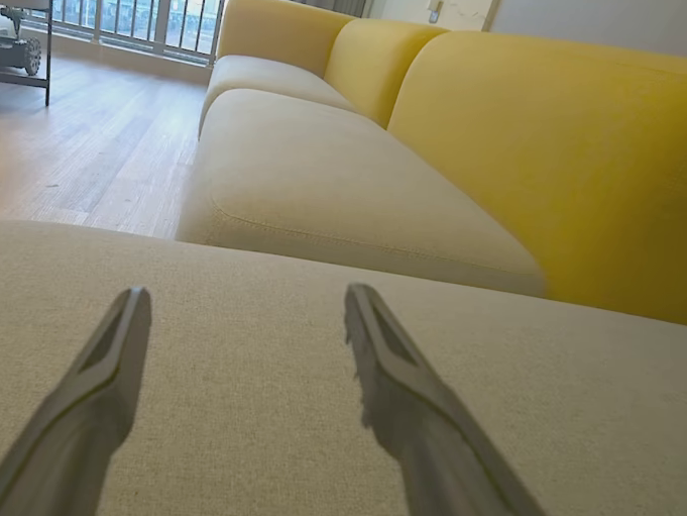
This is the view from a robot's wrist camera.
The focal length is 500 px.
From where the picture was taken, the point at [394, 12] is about 106 inches away.
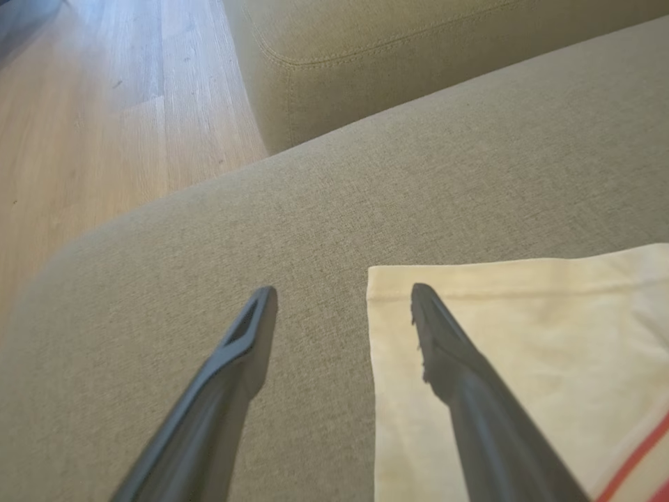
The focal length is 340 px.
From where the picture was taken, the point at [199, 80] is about 36 inches away.
